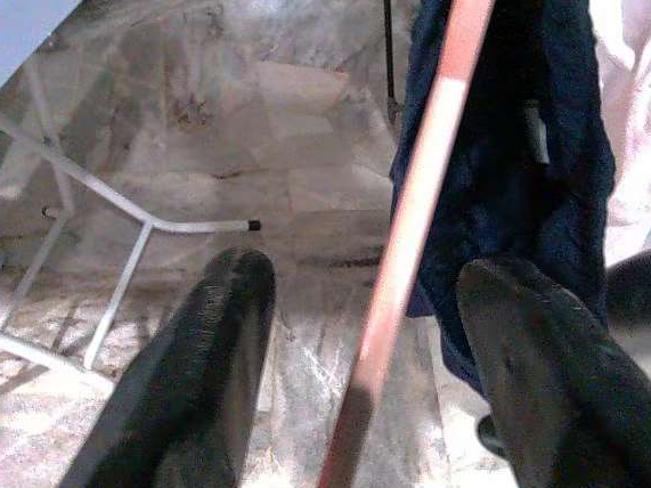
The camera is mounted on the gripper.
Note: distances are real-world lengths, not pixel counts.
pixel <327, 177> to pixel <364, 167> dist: 9.5 cm
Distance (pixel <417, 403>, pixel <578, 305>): 81.9 cm
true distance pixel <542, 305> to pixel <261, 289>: 4.7 cm
